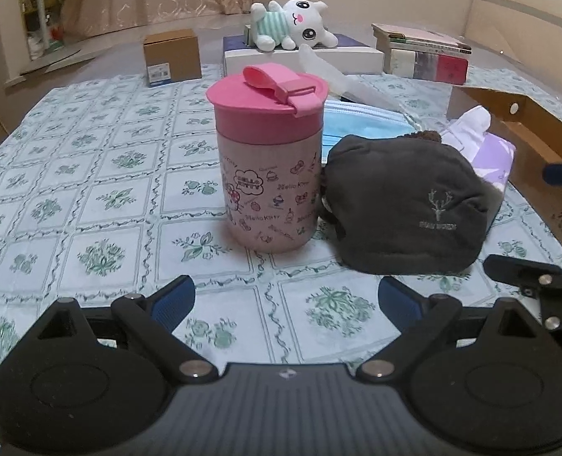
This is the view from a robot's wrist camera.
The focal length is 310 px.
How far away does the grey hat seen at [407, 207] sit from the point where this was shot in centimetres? roughly 22.7 centimeters
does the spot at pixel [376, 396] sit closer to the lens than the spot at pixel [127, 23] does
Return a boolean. true
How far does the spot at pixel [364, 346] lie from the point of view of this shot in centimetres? roughly 20.4 centimeters
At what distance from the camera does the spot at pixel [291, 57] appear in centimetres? roughly 56.2 centimeters
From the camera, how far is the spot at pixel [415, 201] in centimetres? roughly 22.5 centimeters
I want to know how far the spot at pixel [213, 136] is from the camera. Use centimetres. roughly 40.6 centimeters
